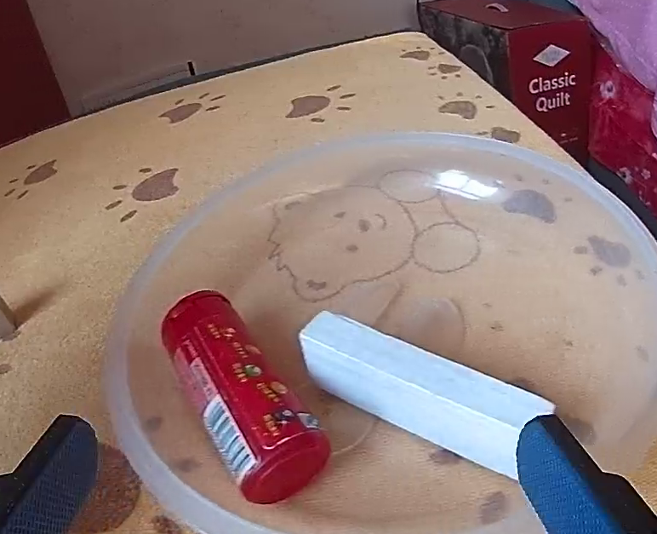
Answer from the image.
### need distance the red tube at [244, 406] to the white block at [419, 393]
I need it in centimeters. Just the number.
5.7

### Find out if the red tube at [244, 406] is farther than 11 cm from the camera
Yep

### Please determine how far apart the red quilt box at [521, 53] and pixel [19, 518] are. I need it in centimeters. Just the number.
134.7

